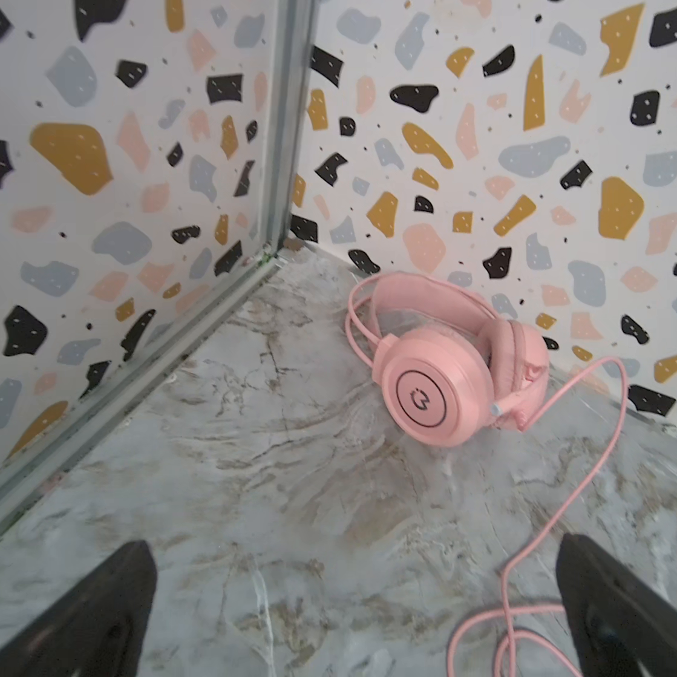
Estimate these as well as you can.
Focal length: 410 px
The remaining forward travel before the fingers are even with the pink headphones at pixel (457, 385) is 212 mm.
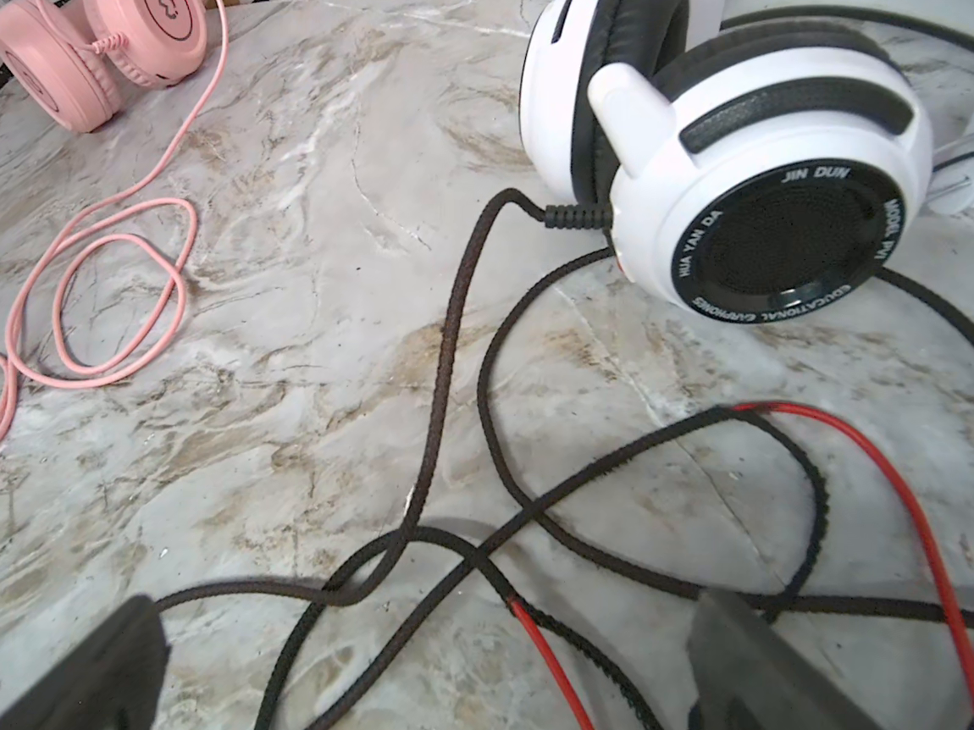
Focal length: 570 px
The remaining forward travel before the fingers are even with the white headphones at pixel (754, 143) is 104 mm.
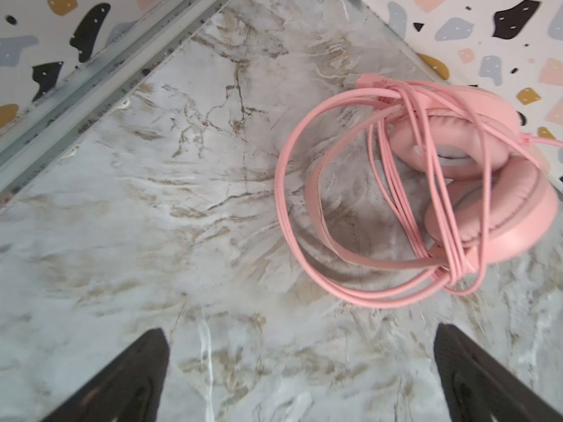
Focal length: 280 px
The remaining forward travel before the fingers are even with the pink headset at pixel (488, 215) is 114 mm.
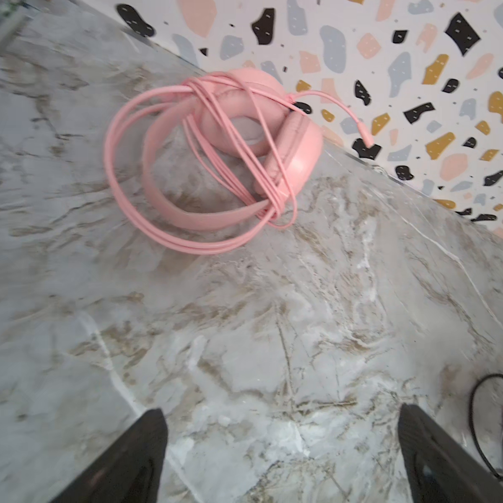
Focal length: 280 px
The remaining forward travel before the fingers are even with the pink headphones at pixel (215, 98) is 271 mm.
